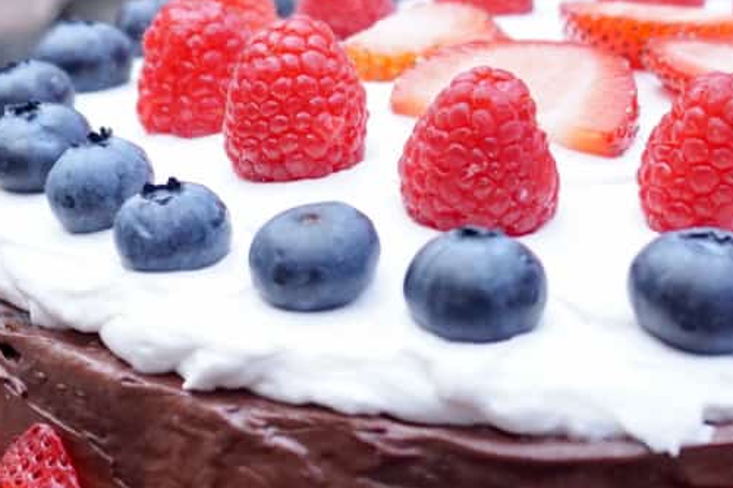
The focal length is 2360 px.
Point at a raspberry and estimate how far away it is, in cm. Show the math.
Location: (480, 157)
Endpoints: (480, 66), (481, 224)
Apparent span = sqrt((481 - 480)^2 + (224 - 66)^2) = 158 px
True span: about 2.0 cm
Distance = focal length * true span / apparent span = 2360 * 2.0 / 158 = 29.9 cm
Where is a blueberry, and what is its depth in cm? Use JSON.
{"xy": [704, 289], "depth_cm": 27.2}
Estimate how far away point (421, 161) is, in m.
0.296
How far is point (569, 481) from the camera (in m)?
0.276
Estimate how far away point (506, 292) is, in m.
0.275
